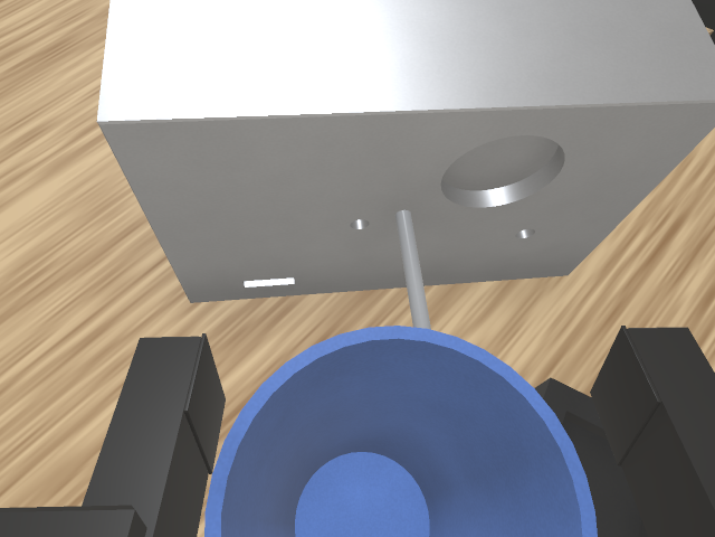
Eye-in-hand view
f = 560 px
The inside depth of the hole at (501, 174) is 0.6 cm.
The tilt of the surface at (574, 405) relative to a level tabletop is 0 deg.
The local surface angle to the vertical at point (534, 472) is 7 deg.
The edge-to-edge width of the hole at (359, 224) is 0.6 cm.
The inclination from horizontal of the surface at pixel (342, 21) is 0 deg.
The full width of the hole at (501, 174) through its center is 3.6 cm.
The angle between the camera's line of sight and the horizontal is 64 deg.
